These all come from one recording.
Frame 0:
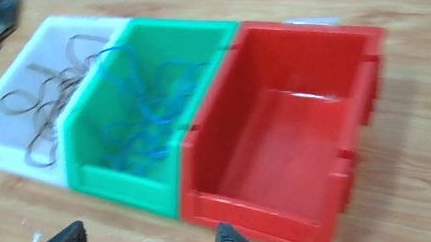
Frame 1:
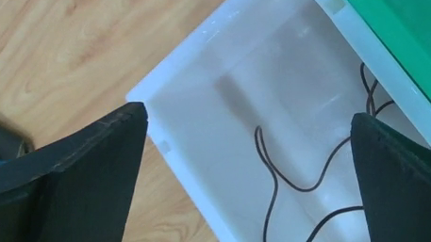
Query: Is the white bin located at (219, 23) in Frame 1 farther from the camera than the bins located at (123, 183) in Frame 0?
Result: no
